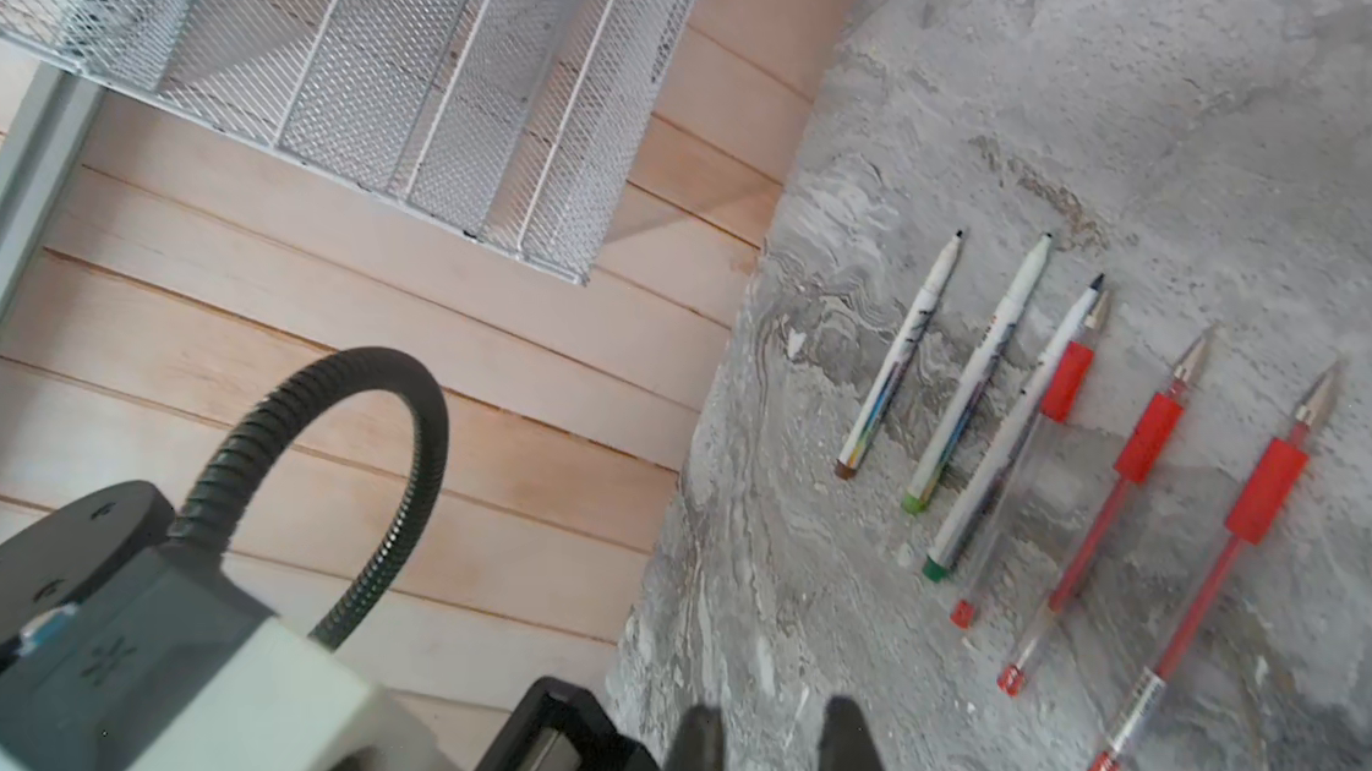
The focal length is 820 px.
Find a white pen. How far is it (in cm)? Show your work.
Pixel: (1037, 258)
Edges: (910, 512), (1044, 234)
Size in the image = √((1044 - 910)² + (512 - 234)²) = 309 px
Actual size ≈ 13.4 cm
Depth = focal length · actual size / size in the image = 820 · 13.4 / 309 = 35.6 cm
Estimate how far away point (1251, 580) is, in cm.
24.4
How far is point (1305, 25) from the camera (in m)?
0.296
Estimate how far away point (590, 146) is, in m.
0.546
